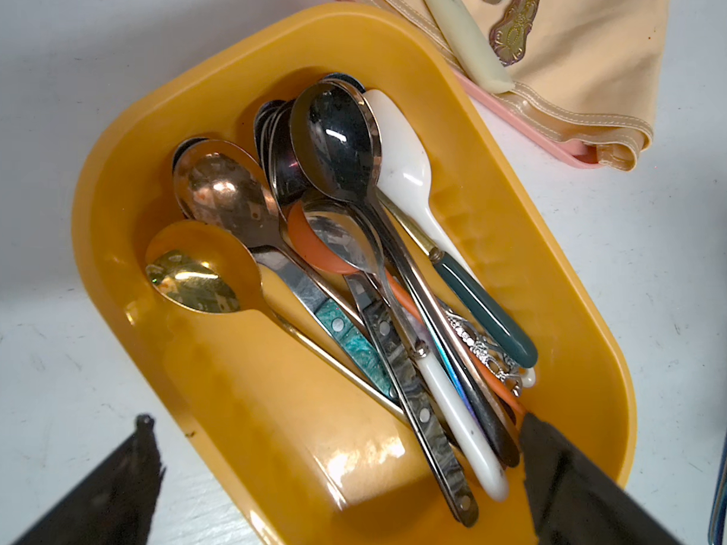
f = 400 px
What is the lateral distance, with direction, from the gripper tips to the gold spoon near (203, 271)?
1: right 59 mm
2: left 59 mm
2: left 59 mm
How far must the fingertips go to be at the teal handle near (499, 325)?
1: 77 mm
2: 154 mm
3: 109 mm
4: 54 mm
2: 154 mm
By how much should the gripper move forward to bring its tips level with the gold spoon near (203, 271)?
1: 157 mm
2: 81 mm
2: 81 mm
